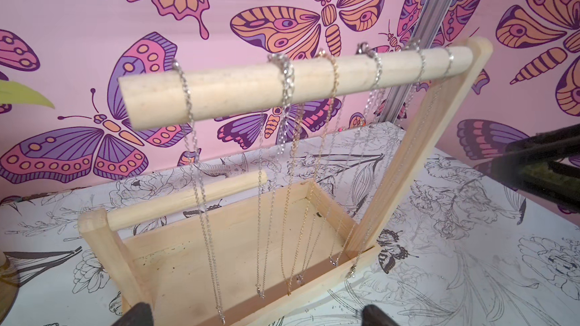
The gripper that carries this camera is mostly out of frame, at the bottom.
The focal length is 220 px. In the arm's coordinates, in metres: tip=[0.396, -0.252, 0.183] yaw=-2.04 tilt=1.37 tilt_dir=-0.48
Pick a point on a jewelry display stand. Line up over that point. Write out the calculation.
Jewelry display stand: at (155, 262)
Spot straight below the gripper: below the image
Error right in the image ≈ -0.125 m
Error up in the image ≈ 0.133 m
Image right, in the arm's axes = (cos(yaw), sin(yaw)) = (cos(-2.04), sin(-2.04)) = (-0.452, -0.892)
Image up, in the arm's axes = (-sin(yaw), cos(yaw)) = (0.892, -0.452)
Move = error right * image right + error up * image up = -0.125 * (-0.452, -0.892) + 0.133 * (0.892, -0.452) = (0.175, 0.051) m
Target = tip + move = (0.396, -0.252) + (0.175, 0.051) = (0.571, -0.201) m
Distance to move = sqrt(0.175^2 + 0.051^2) = 0.182 m
Lined up before moving (within 0.02 m)? 0.182 >= 0.02, so no
